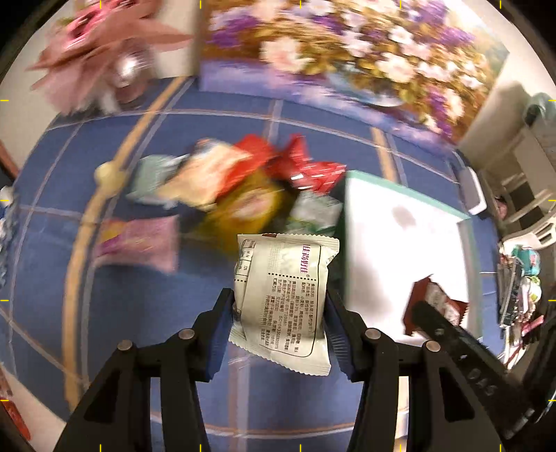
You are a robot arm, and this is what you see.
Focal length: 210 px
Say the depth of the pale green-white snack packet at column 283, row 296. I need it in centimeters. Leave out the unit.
10.0
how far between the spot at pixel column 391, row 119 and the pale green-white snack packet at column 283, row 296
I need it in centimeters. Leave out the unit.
42.4
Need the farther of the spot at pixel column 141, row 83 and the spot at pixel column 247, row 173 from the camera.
spot at pixel column 141, row 83
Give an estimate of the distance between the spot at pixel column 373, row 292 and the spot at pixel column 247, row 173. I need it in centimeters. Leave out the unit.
20.1
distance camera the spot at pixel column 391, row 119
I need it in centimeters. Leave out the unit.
33.7
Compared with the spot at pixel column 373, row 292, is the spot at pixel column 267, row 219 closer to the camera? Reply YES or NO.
YES
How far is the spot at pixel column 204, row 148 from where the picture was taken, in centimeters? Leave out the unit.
20.9
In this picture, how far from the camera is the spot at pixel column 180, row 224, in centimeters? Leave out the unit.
22.1
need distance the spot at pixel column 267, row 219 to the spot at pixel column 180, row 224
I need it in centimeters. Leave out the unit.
10.2
